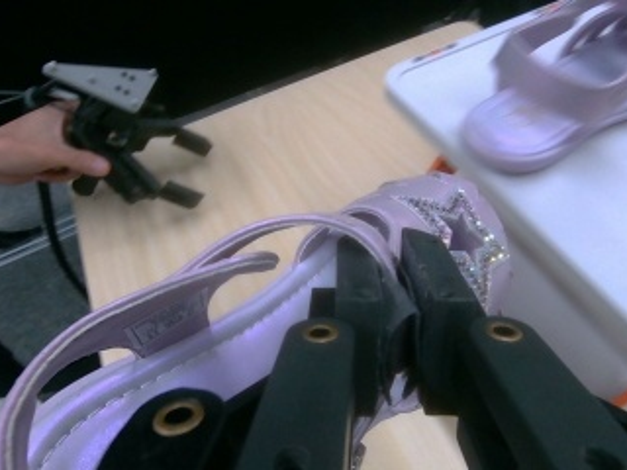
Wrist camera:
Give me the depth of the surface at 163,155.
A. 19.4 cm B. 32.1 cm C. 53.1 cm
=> C. 53.1 cm
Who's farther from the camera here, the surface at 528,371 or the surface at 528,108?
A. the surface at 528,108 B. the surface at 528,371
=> A. the surface at 528,108
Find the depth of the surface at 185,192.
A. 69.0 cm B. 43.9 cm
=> B. 43.9 cm
